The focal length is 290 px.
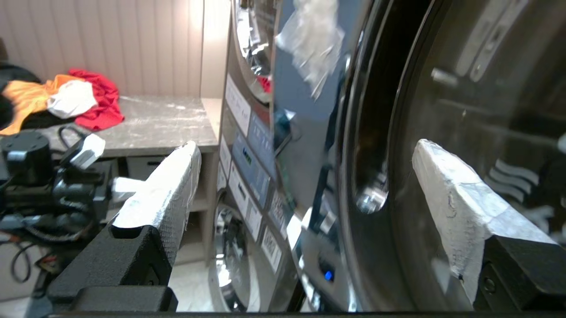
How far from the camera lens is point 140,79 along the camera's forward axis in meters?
1.485

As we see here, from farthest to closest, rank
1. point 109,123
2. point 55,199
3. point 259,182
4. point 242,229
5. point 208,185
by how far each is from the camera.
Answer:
point 208,185 → point 109,123 → point 242,229 → point 259,182 → point 55,199

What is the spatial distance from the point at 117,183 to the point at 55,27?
3.829 ft

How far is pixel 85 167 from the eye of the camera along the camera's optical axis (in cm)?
46.6

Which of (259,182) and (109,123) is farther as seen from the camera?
(109,123)

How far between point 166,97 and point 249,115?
37.98 inches

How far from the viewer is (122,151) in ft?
3.721

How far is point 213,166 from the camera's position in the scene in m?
1.322

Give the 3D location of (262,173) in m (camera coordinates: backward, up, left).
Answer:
(-0.745, -0.035, 0.057)

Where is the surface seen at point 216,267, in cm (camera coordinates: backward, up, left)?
(-130.6, -49.2, 31.1)

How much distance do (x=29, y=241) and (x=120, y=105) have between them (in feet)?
3.527

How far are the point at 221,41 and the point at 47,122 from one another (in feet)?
2.835

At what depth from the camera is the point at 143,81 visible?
149.7cm

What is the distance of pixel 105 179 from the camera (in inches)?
19.90

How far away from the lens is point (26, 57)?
1253mm

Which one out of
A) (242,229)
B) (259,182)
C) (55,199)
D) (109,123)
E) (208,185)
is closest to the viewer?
(55,199)

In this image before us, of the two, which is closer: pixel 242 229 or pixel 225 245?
pixel 242 229

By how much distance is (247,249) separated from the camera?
98.0 cm

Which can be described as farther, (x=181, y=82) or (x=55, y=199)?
(x=181, y=82)

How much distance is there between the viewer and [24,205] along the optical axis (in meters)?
0.460

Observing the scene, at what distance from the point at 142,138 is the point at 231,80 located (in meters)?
0.522

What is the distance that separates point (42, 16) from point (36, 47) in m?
0.139

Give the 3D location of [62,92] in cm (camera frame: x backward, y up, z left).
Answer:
(-120.3, 28.4, 94.0)
